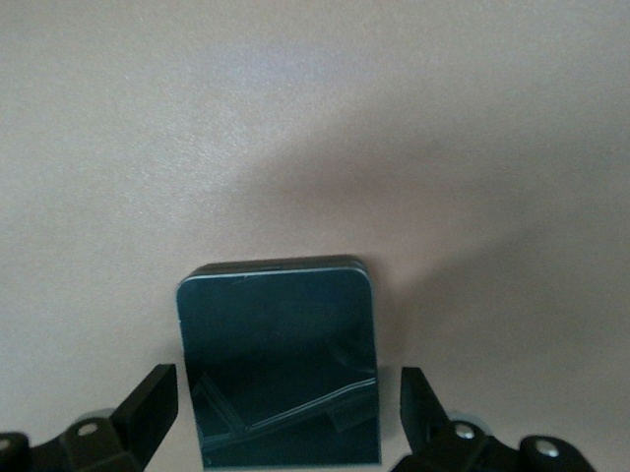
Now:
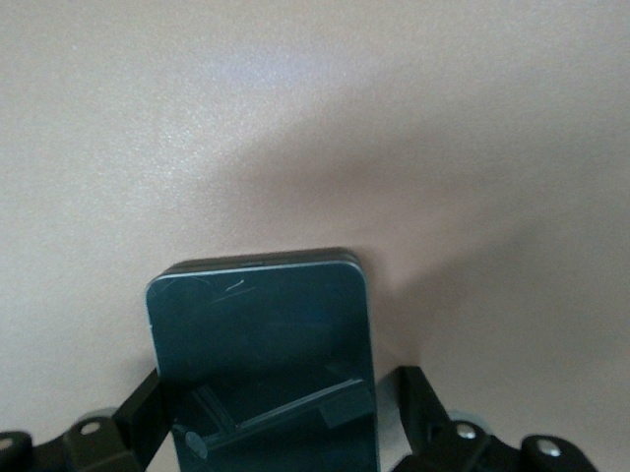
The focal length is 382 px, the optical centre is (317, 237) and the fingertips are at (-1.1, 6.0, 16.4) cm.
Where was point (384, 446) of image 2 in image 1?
[385, 438]
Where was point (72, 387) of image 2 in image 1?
[116, 379]
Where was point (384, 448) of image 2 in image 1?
[385, 440]
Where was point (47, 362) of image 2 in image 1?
[95, 355]
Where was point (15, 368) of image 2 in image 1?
[66, 360]
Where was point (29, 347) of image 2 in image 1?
[79, 342]
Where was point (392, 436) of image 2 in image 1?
[392, 427]
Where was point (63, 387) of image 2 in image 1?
[108, 379]
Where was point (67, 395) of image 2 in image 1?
[111, 385]
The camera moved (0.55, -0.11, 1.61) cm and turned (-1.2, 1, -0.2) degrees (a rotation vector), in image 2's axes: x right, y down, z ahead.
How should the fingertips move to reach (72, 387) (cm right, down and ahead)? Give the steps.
Match in image 1: (116, 379)
Lens distortion: small
With the camera's turn undone = (116, 379) rotated by (1.2, -1, 0.2) degrees = (108, 371)
Shift in x = 108 - 72 = 36 px
Pixels from centre = 108 - 317 = -209 px
Depth = (focal length * move right - pixels from centre * move ahead) / shift = (382 * 0.55 - (-209) * 1.61) / 36 = (210.1 - (-336.49)) / 36 = 546.59 / 36 = 15.2 cm
Right of the camera ≈ -9.9 cm
Down from the camera ≈ 6.1 cm
From the fingertips = (right, down, depth) - fingertips = (-9.9, 6.1, 15.2) - (-1.1, 6.0, 16.4) = (-8.8, 0.1, -1.2) cm
Would closing now pinch that exact spot? no
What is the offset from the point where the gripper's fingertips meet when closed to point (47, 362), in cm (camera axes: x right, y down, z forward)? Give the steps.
Match in image 1: (95, 355)
Lens distortion: small
With the camera's turn undone = (95, 355) rotated by (1.2, -1, 0.2) degrees = (87, 347)
Shift in x = 87 - 47 = 40 px
Pixels from centre = 87 - 317 = -230 px
Depth = (focal length * move right - pixels from centre * move ahead) / shift = (382 * 0.55 - (-230) * 1.61) / 40 = (210.1 - (-370.3)) / 40 = 580.4 / 40 = 14.5 cm
Right of the camera ≈ -10.4 cm
Down from the camera ≈ 4.8 cm
From the fingertips = (right, down, depth) - fingertips = (-10.4, 4.8, 14.5) - (-1.1, 6.0, 16.4) = (-9.3, -1.2, -1.9) cm
Would closing now pinch that exact spot? no
